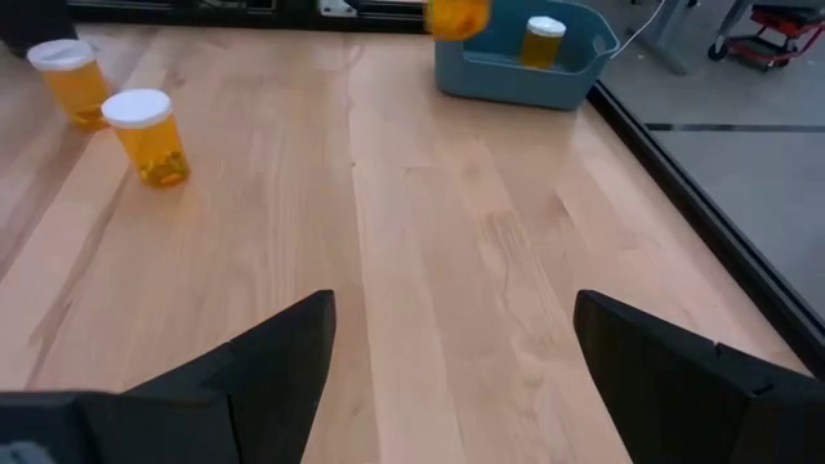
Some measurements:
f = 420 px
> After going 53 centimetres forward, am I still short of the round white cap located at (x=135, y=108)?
no
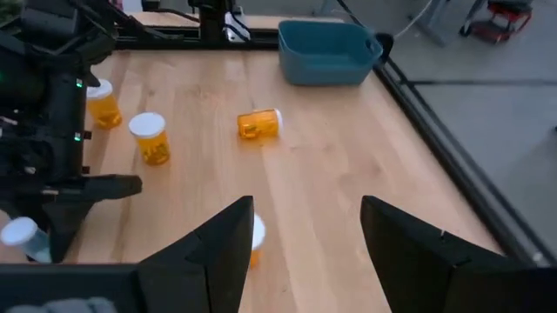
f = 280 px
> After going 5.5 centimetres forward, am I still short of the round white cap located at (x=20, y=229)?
yes
